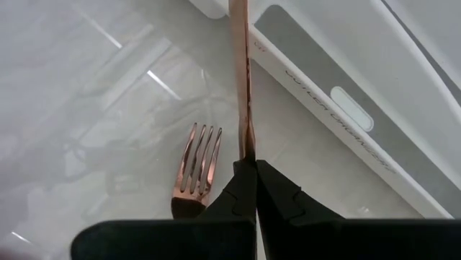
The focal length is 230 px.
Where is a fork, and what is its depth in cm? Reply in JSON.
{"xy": [191, 194], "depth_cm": 14.9}
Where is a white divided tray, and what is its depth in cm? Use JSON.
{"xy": [340, 50], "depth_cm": 16.3}
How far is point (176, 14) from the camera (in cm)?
14.4
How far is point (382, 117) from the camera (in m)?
0.175
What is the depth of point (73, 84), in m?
0.135
